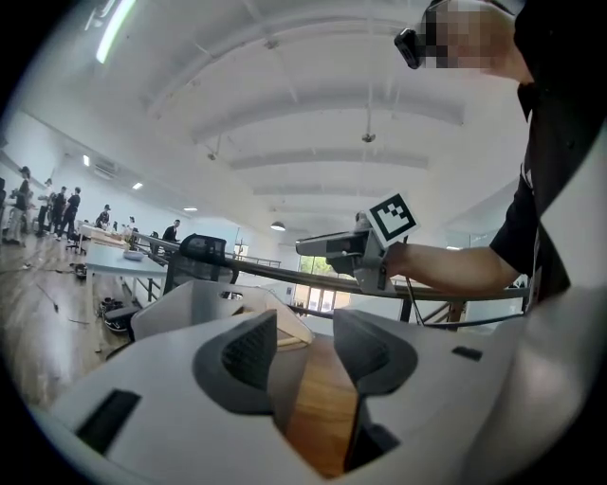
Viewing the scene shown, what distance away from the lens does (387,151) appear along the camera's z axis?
2594 mm

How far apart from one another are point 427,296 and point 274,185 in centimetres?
513.4

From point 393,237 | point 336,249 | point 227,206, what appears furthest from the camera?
point 227,206

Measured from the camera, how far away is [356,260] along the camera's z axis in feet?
0.756

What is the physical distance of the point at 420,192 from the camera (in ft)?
10.379

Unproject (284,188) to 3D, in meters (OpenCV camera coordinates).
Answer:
(-0.663, -1.878, 4.917)

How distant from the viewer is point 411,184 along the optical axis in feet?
10.928

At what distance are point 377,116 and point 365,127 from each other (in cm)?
33.7

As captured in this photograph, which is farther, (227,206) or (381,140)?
(227,206)

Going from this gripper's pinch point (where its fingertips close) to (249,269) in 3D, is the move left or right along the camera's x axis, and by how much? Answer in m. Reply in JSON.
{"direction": "left", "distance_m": 0.378}

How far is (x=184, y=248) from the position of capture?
801 millimetres

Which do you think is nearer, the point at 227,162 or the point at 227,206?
the point at 227,162

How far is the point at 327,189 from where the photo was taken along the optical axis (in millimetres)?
4532

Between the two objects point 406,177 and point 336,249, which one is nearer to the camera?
point 336,249

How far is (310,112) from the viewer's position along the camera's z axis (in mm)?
1916

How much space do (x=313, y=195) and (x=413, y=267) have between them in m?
4.936

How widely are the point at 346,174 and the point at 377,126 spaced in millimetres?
1691

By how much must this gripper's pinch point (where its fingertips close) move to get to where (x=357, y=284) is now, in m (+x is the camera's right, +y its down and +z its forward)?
(0.302, 0.199, 0.658)

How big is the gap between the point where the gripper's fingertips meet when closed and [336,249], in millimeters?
132

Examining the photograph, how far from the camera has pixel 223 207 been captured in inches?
173.48

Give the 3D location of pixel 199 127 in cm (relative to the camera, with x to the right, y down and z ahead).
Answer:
(-230.8, -254.5, 228.8)

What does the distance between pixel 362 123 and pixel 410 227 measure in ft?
9.922

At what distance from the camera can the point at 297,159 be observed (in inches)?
132.87

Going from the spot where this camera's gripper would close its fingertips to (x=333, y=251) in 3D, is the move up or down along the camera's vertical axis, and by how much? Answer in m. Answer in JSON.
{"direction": "up", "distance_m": 0.035}

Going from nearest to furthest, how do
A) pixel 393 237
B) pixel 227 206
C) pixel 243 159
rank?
1. pixel 393 237
2. pixel 243 159
3. pixel 227 206

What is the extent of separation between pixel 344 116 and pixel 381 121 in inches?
26.63

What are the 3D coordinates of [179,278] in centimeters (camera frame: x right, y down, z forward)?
(-80.9, 24.8, 75.8)
